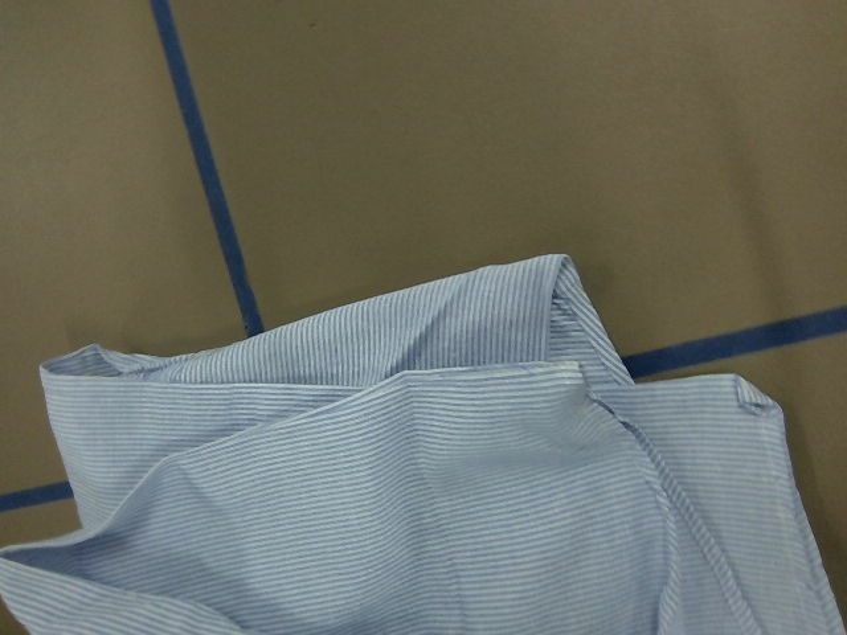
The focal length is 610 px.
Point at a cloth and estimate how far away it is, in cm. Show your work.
Pixel: (437, 457)
Edges: (60, 444), (784, 444)
Size in the image = 784 - 60 = 724 px
Physical size ≈ 32.3 cm
Depth = focal length * physical size / size in the image = 610 * 32.3 / 724 = 27.2 cm
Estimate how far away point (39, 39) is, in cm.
31.6
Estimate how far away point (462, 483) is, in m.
0.27
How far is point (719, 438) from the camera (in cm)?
24.2
